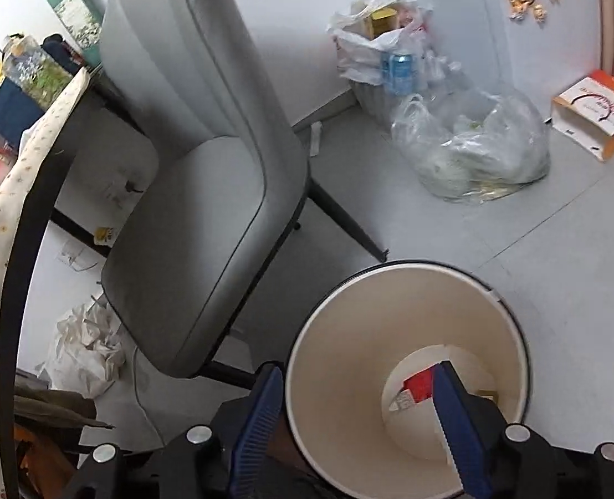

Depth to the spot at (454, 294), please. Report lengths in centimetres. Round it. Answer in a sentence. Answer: Its depth is about 32 centimeters.
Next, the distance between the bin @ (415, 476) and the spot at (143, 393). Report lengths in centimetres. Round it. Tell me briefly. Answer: About 110 centimeters, straight-line.
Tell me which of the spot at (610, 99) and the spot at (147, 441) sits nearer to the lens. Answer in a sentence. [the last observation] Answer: The spot at (610, 99) is nearer.
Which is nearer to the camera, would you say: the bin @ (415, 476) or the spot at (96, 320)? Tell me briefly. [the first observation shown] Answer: The bin @ (415, 476), it seems.
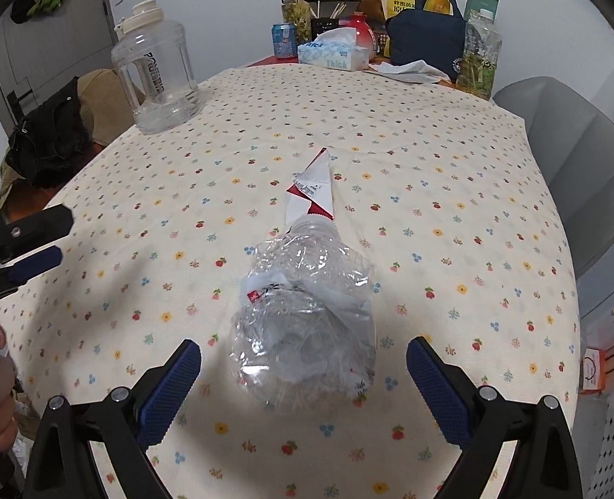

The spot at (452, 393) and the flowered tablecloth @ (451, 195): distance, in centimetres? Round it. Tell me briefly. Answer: ~19 centimeters
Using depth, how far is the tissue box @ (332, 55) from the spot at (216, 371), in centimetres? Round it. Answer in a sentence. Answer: It comes to 57 centimeters.
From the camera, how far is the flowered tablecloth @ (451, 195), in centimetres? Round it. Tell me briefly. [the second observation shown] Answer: Maybe 21 centimeters.
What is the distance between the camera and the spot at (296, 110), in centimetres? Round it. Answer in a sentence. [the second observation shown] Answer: It's roughly 32 centimeters from the lens.
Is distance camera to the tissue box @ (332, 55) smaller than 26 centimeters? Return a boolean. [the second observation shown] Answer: False
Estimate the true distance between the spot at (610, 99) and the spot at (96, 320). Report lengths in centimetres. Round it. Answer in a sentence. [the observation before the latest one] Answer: I'd say 201 centimeters.
